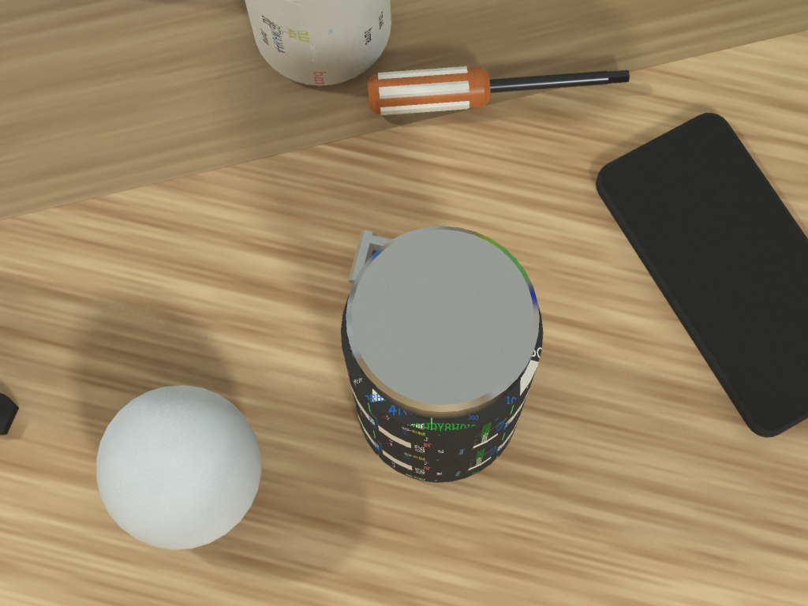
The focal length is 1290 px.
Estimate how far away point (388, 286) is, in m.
0.439
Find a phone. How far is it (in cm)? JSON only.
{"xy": [721, 262], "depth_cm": 57.9}
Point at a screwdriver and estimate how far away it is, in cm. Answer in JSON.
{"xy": [464, 87], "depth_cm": 59.3}
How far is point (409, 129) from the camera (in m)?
0.609
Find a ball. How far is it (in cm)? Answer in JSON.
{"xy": [178, 467], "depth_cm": 49.8}
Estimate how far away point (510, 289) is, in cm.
43.8
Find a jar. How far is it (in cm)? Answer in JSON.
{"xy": [440, 351], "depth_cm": 43.2}
